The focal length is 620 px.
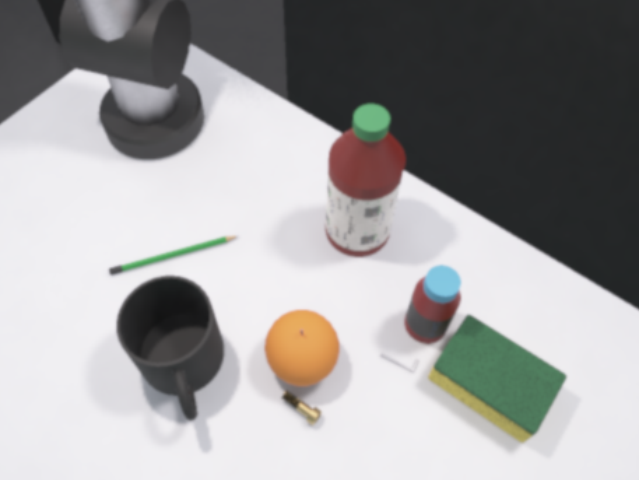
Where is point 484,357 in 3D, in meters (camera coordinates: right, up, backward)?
(0.146, -0.104, -0.566)

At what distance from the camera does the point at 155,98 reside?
66.8 centimetres

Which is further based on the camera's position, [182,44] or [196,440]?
[182,44]

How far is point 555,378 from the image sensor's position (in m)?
0.558

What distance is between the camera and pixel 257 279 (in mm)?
642

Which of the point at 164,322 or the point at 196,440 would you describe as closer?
the point at 196,440

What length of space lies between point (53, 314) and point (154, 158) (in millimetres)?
209

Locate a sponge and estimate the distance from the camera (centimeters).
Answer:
(498, 378), 55.7 centimeters

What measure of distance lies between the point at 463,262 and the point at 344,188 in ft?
0.574

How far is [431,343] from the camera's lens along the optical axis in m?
0.610

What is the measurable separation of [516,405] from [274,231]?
29.2 centimetres

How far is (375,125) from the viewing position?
51.4cm

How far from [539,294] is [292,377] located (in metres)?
0.268

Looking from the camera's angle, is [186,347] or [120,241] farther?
[120,241]

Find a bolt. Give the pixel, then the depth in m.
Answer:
[302,407], 0.565 m

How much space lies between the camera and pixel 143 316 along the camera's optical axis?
0.579 metres

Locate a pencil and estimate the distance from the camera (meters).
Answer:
[169,255], 0.646 meters

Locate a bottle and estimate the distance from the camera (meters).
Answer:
[434,304], 0.546 meters

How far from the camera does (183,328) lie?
0.609 m

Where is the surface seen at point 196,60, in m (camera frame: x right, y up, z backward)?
(-0.162, 0.235, -0.800)

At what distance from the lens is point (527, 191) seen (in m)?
1.075
